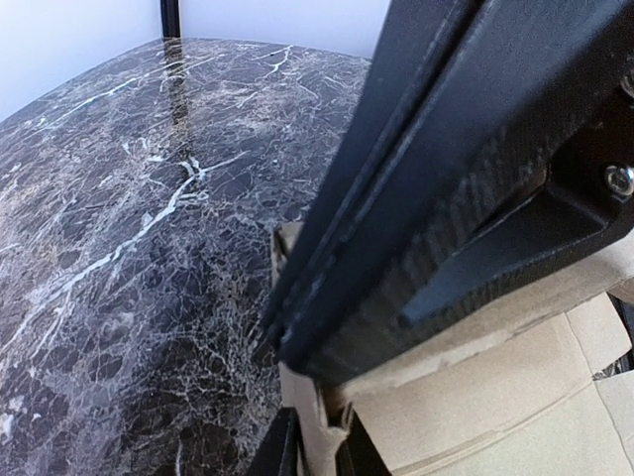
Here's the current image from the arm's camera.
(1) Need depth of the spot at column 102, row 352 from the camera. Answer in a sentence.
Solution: Seen from the camera, the spot at column 102, row 352 lies at a depth of 5.6 in.
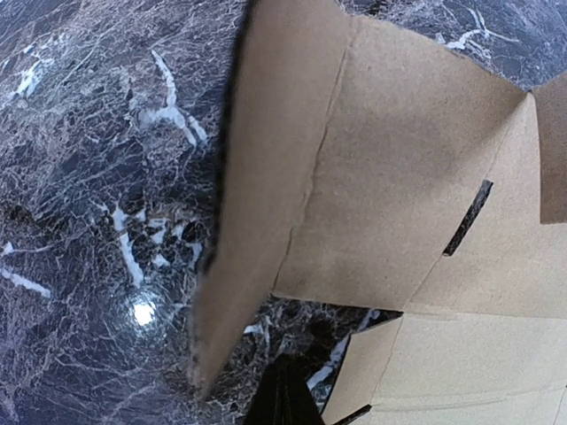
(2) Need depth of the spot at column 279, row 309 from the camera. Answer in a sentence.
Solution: Seen from the camera, the spot at column 279, row 309 lies at a depth of 5.0 in.
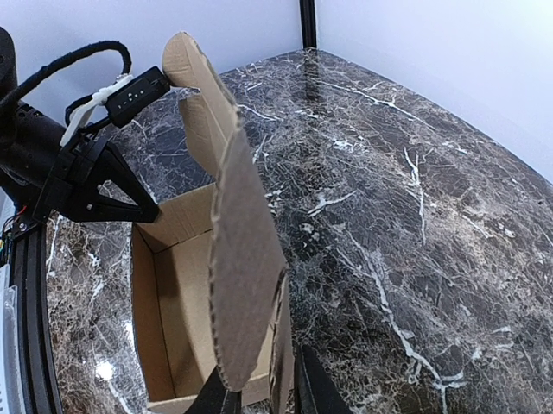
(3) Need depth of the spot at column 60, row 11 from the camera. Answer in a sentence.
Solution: Seen from the camera, the spot at column 60, row 11 lies at a depth of 16.2 in.
